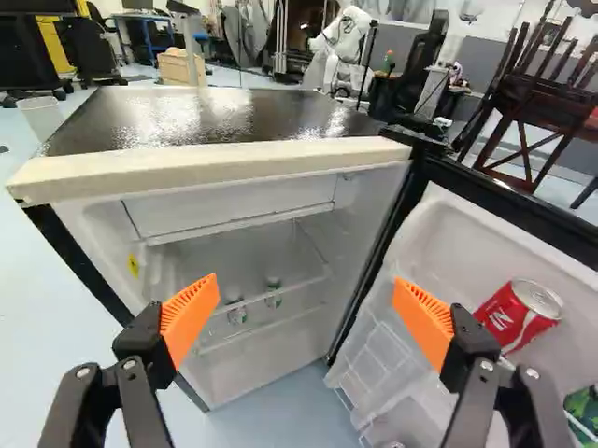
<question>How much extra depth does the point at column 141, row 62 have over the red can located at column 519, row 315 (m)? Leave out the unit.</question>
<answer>5.237</answer>
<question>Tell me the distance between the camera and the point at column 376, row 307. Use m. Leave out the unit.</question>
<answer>0.416</answer>
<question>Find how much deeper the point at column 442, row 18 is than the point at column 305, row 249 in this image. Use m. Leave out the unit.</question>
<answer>1.004</answer>
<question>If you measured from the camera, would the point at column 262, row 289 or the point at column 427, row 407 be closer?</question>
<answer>point at column 427, row 407</answer>
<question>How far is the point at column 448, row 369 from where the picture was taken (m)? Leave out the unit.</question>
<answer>0.114</answer>
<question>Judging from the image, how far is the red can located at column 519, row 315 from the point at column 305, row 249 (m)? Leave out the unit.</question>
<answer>0.569</answer>
